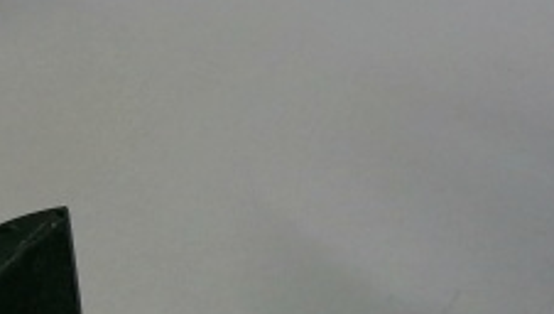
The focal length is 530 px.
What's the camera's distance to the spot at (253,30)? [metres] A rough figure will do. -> 0.24 m or so.
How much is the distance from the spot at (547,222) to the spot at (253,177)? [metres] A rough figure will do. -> 0.09 m
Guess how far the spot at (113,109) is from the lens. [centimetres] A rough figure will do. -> The depth is 23 cm.
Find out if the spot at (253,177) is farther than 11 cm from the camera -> Yes.
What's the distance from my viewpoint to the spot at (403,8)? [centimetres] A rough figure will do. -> Approximately 22 cm.
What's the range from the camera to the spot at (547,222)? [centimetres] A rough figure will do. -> I'd estimate 15 cm.
